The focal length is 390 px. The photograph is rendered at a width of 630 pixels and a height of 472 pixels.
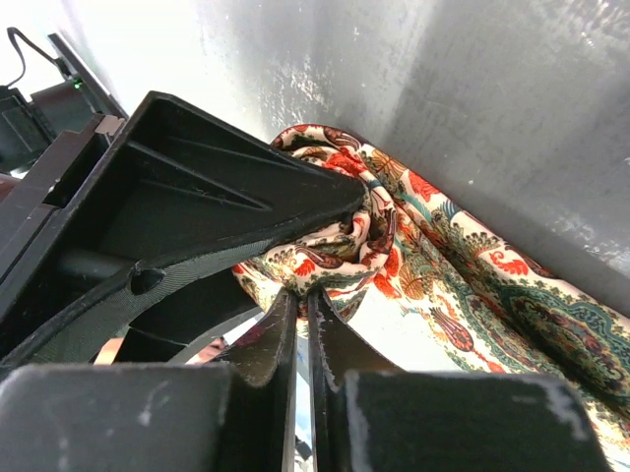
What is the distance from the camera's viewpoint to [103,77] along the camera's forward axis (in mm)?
410

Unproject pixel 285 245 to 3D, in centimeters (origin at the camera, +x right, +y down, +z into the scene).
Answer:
(-0.9, 0.2, 12.6)

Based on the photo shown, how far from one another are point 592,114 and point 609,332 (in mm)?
54

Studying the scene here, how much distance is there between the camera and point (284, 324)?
101 mm

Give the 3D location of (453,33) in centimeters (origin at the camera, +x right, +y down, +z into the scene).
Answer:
(3.2, -4.8, 9.0)

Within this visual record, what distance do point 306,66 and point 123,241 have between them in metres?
0.086

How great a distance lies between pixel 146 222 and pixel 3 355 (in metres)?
0.046

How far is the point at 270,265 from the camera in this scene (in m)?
0.128

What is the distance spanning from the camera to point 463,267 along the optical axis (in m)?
0.123

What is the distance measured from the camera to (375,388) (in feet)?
0.109

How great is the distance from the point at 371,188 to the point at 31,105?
1.538 feet

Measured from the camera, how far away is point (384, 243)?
0.423ft

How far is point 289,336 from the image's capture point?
0.313 ft

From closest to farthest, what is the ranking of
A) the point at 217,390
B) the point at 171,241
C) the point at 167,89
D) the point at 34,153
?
the point at 217,390
the point at 171,241
the point at 167,89
the point at 34,153

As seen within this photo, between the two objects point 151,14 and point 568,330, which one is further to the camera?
point 151,14

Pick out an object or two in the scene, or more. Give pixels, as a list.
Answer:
- tie (463,265)

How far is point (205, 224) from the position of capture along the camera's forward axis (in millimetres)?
115

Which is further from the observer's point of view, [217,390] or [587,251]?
[587,251]
